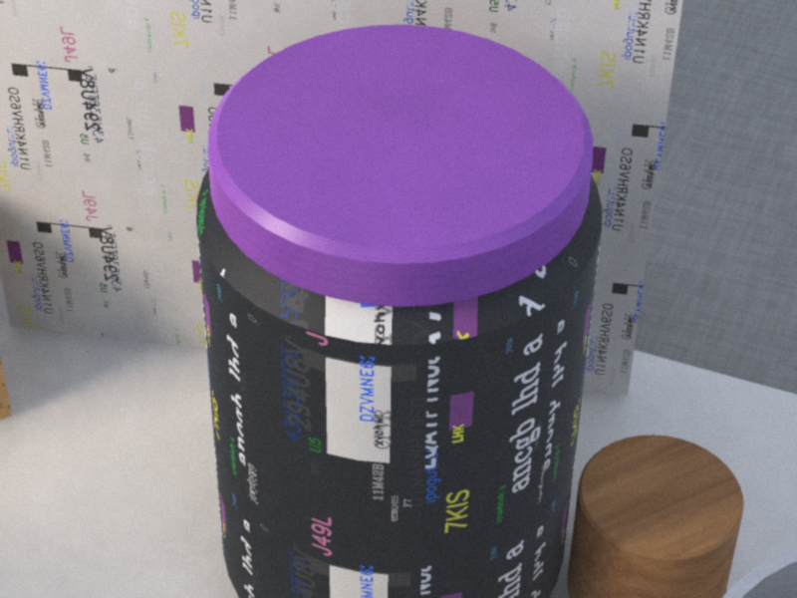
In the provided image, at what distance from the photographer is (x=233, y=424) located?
1.307 ft

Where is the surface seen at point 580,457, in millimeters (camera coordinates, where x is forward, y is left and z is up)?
(488, -49, -42)

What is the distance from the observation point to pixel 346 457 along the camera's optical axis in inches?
14.94

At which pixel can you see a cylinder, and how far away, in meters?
(654, 521), 0.425 meters

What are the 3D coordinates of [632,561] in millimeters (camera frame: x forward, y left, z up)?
(421, -54, -61)

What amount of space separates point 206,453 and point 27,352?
6.6 centimetres

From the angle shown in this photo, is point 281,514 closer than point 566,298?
No

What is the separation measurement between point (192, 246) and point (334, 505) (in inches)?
4.81

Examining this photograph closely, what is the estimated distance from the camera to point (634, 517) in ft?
1.40

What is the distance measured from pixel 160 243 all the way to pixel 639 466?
14.4 centimetres

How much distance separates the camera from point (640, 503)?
16.88 inches

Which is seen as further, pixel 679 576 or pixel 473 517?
pixel 679 576

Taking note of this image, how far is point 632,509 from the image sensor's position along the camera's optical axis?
1.402 feet

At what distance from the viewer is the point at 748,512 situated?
474 millimetres

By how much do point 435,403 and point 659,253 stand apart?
0.20 metres

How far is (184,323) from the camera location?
1.673 ft

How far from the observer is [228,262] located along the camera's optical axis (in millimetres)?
369

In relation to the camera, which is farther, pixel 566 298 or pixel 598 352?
pixel 598 352
